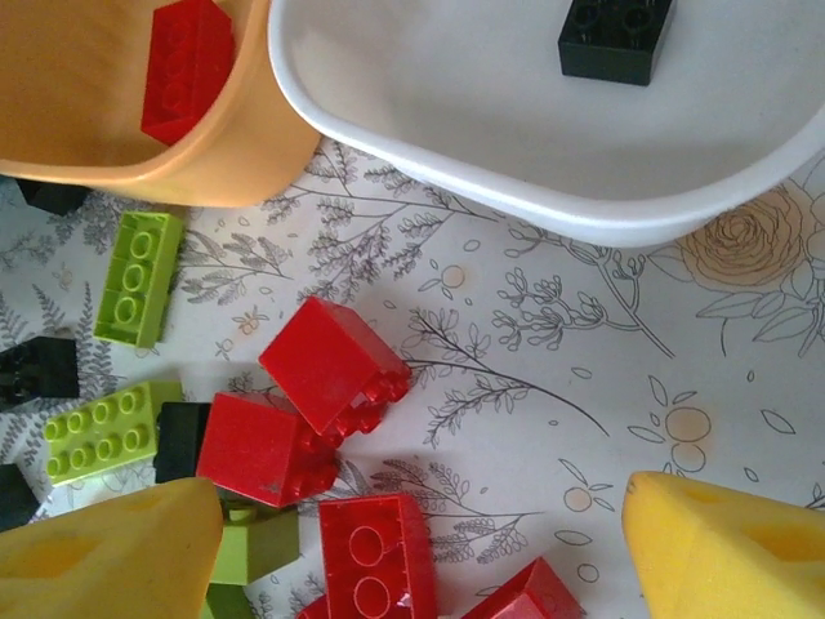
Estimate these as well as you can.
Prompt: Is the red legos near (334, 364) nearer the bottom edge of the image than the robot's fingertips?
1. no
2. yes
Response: 1

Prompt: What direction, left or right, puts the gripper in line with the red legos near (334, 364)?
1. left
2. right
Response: 1

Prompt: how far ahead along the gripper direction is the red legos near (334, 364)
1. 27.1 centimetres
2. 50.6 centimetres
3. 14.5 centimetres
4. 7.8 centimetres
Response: 4

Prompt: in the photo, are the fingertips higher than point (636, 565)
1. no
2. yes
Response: 2

